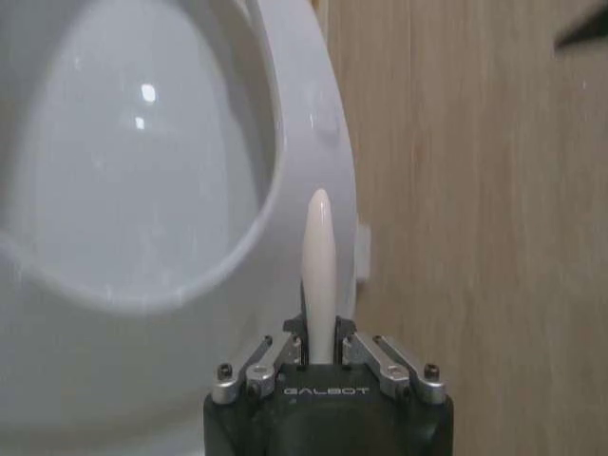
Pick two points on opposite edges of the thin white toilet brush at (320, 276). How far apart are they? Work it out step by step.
True span ~ 2.0 cm
Edge pixels: (302, 276), (336, 276)
Span in pixels = 336 - 302 = 34 px
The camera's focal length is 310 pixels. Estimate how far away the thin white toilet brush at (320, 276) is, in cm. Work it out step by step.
Distance = focal length * true span / span in pixels = 310 * 2.0 / 34 = 18.2 cm
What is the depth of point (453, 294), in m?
0.520
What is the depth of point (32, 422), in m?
0.191
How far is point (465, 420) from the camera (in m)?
0.491
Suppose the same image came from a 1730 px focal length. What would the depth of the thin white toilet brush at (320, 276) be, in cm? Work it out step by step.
Distance = focal length * true span / span in pixels = 1730 * 2.0 / 34 = 101.8 cm
